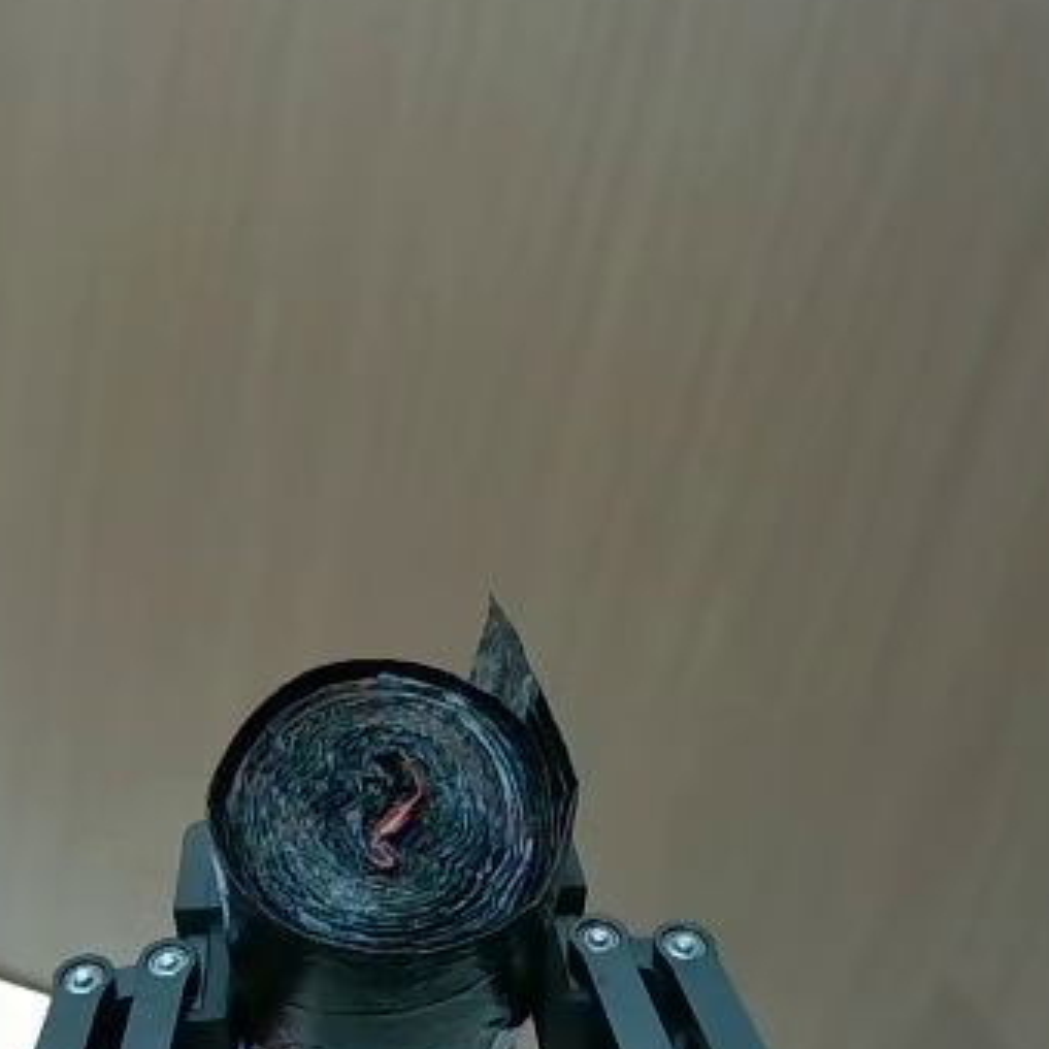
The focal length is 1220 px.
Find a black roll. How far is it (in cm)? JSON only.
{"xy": [391, 799], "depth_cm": 12.9}
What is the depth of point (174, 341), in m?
0.433
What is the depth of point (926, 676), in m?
0.410
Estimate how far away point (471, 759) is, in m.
0.132
